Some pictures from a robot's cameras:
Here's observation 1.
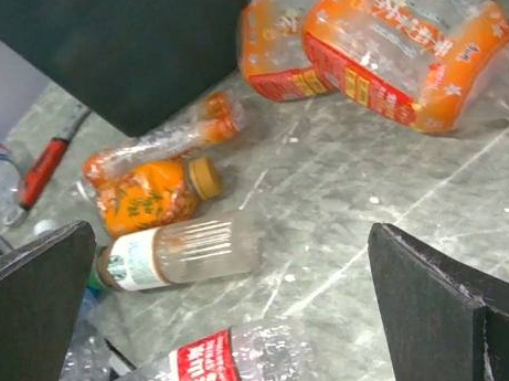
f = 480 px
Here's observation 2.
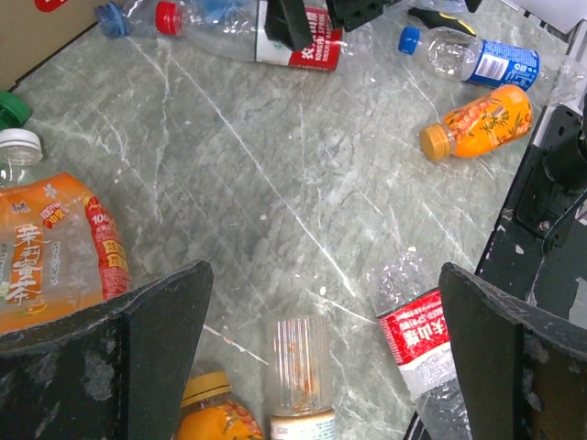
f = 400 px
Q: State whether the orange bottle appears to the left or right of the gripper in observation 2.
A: right
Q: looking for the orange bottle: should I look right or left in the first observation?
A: left
